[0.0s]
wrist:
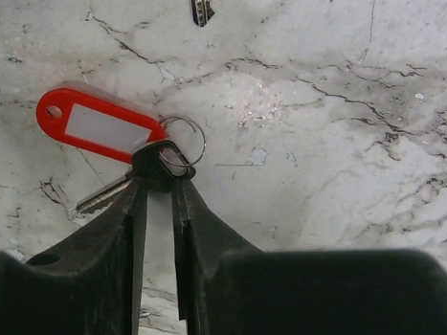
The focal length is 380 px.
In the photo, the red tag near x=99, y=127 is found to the left of the gripper.
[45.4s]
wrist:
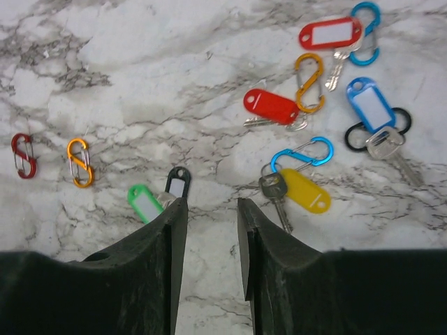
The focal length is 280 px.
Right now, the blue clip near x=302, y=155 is 10.8 centimetres from the gripper tips.
